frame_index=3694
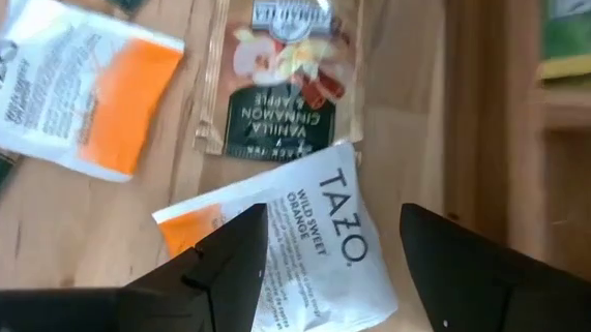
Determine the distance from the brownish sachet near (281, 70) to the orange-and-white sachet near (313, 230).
6.4 centimetres
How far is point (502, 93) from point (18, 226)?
19.4 centimetres
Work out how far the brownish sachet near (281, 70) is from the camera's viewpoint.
13.4 centimetres
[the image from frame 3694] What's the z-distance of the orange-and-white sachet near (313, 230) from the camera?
12.9 centimetres
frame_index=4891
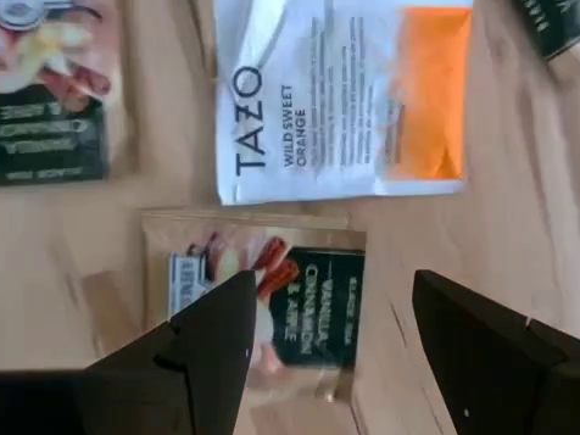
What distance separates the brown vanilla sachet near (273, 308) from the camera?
13.6 centimetres
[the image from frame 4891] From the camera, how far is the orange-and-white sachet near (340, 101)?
12.6 centimetres
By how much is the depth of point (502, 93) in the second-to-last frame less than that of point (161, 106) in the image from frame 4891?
2.2 centimetres
